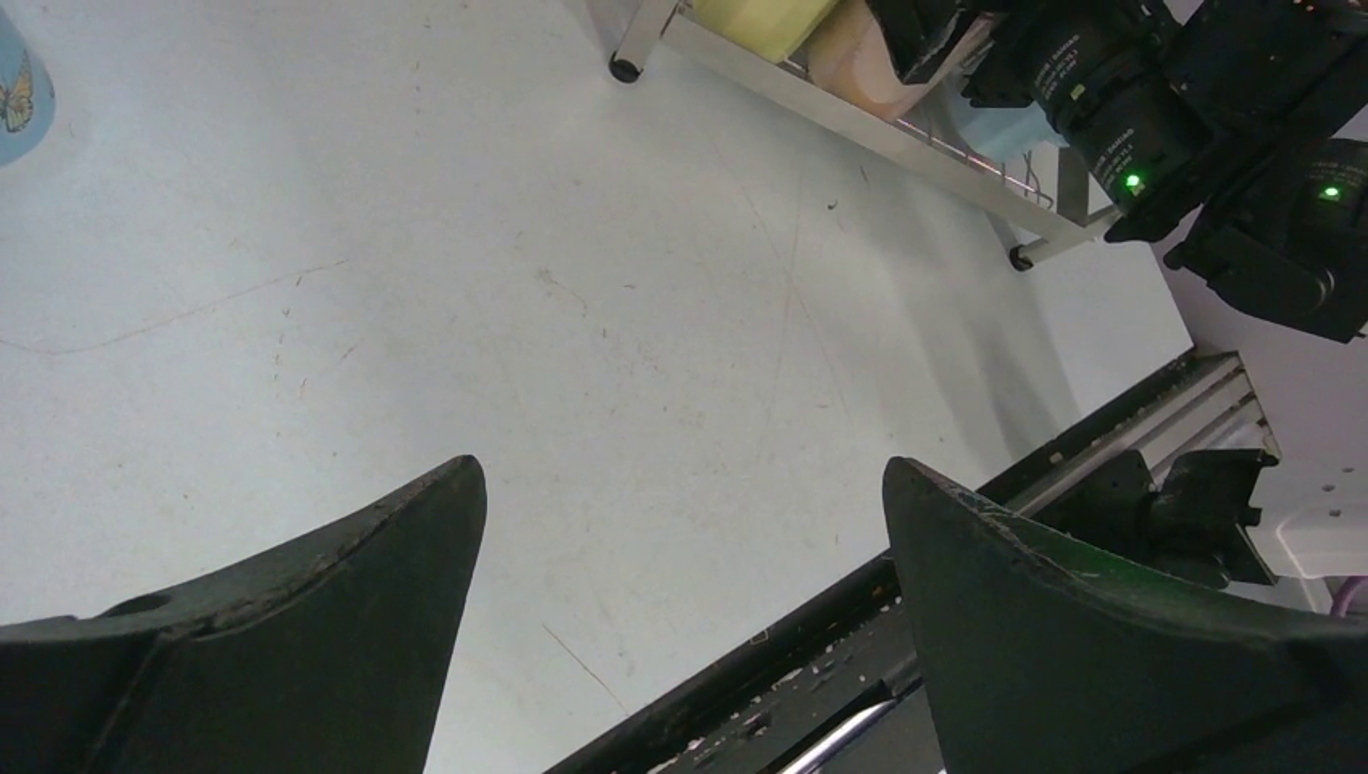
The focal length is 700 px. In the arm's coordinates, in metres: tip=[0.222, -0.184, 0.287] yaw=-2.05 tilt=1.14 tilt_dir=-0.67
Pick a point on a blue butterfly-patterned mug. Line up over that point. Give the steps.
Blue butterfly-patterned mug: at (36, 116)
Where the gripper would land: (494, 520)
Offset right in the image ~ -0.229 m
Offset up in the image ~ 0.187 m
Image right, in the arm's axes = (cos(yaw), sin(yaw)) = (cos(-2.05), sin(-2.05)) = (-0.461, -0.887)
Image up, in the arm's axes = (-sin(yaw), cos(yaw)) = (0.887, -0.461)
Move = offset right * image right + offset up * image up = -0.229 * (-0.461, -0.887) + 0.187 * (0.887, -0.461) = (0.271, 0.117) m
New position = tip + move = (0.222, -0.184) + (0.271, 0.117) = (0.493, -0.067) m
Distance to move = sqrt(0.271**2 + 0.117**2) = 0.295 m
Lined up before moving (within 0.02 m)? 0.295 >= 0.02, so no
